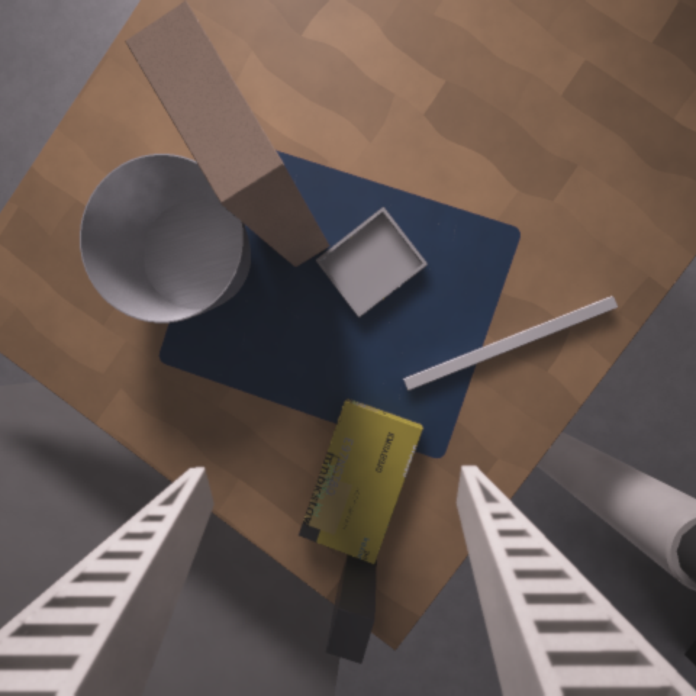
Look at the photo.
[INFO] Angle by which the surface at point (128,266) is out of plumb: 15°
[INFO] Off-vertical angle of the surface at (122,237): 15°
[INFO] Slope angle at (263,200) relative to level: 90°
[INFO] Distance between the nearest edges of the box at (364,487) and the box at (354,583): 6 millimetres
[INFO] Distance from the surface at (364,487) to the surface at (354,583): 94 millimetres
